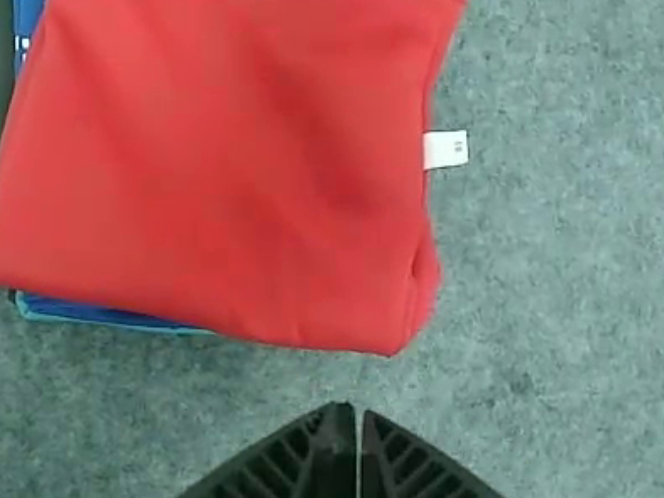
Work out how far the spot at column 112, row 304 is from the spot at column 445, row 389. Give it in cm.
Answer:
Approximately 17 centimeters
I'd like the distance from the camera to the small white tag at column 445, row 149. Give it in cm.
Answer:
Approximately 27 centimeters
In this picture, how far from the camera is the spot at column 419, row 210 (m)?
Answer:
Approximately 0.27 meters
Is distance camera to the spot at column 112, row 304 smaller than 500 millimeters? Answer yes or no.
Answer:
Yes
